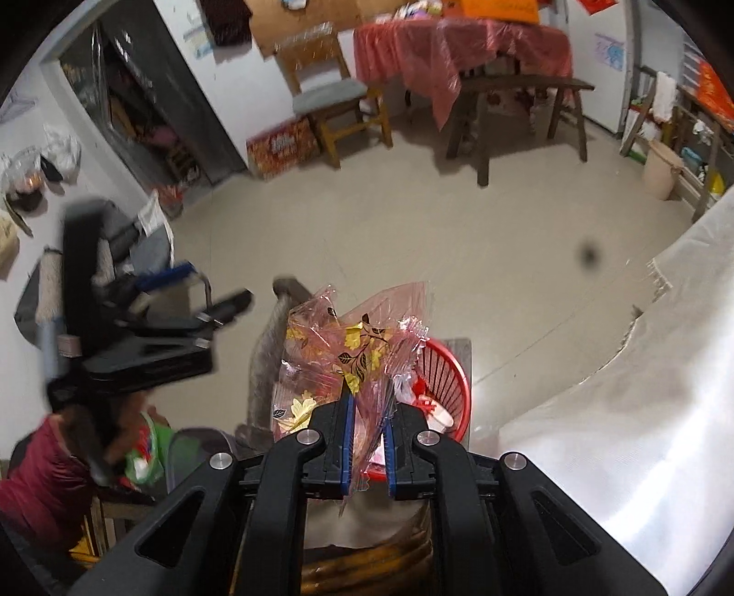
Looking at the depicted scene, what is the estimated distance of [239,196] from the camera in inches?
61.84

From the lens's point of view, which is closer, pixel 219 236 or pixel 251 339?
pixel 251 339

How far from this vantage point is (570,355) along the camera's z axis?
686 millimetres

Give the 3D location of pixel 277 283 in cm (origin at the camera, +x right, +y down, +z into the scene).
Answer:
(-13.1, -4.2, 38.9)

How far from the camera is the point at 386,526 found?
1.923 feet

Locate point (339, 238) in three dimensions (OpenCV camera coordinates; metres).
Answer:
(-0.123, -0.306, 1.131)

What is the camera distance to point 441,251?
3.217ft

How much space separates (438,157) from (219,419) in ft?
5.08

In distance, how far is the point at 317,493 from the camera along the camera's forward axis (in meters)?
0.07

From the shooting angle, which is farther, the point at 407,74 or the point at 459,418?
the point at 407,74

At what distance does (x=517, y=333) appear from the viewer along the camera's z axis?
767mm

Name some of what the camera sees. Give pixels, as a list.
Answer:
- floral cellophane wrapper (353, 353)

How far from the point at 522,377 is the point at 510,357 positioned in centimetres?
7.0

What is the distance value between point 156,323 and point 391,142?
161.8 centimetres

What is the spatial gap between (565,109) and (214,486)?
192.0 cm

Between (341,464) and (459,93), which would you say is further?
(459,93)

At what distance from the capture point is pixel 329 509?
638 millimetres

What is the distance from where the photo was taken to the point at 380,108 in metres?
1.20
